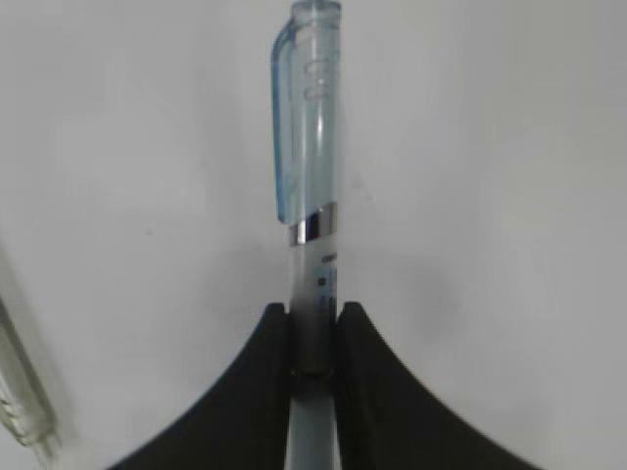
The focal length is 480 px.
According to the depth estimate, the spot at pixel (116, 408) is 17.8 centimetres from the camera.
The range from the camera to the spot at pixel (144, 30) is 16.0 centimetres.
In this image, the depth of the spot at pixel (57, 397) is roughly 17.8 centimetres.
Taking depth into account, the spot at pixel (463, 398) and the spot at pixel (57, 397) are 14.9 centimetres apart.
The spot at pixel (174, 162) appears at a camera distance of 16.6 centimetres.
